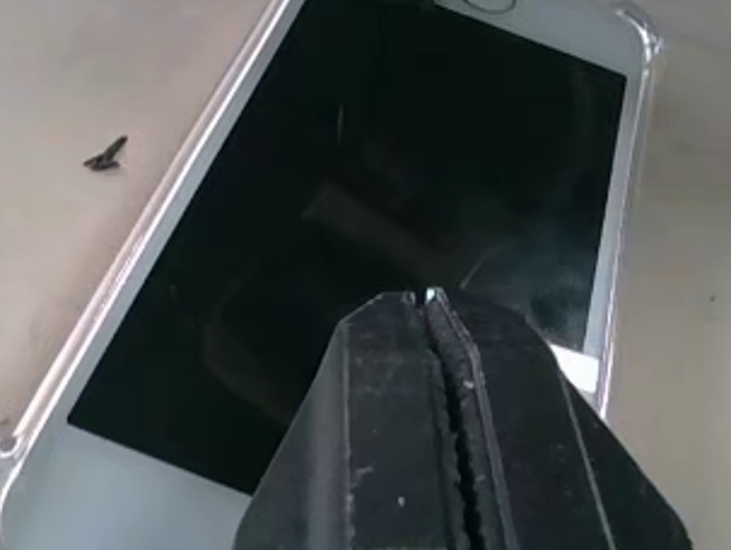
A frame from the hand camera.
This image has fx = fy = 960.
Q1. Farther one, the surface at (700, 336) or the surface at (143, 375)?
A1. the surface at (700, 336)

Q2. distance the surface at (27, 300) and the surface at (392, 104)
A2. roughly 0.06 m

Q3. Guess how far the surface at (587, 102) is from the lens.
A3. roughly 0.14 m

Q4. Tell me: the surface at (582, 449) or the white smartphone at (363, 191), which is nearer the camera?
A4. the surface at (582, 449)

